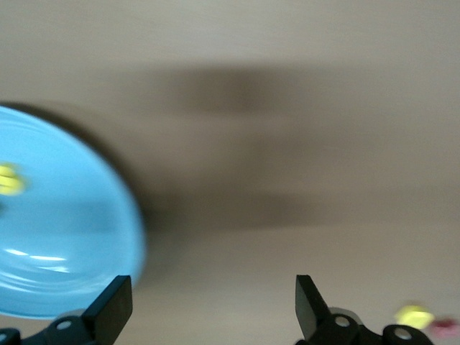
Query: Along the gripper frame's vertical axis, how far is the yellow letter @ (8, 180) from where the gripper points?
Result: up by 54 millimeters
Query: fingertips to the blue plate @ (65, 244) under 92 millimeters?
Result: nope
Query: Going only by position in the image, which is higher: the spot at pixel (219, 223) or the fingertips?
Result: the spot at pixel (219, 223)
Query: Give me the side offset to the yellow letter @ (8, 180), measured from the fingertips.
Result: left by 164 millimeters
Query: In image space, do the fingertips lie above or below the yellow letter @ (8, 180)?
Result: below
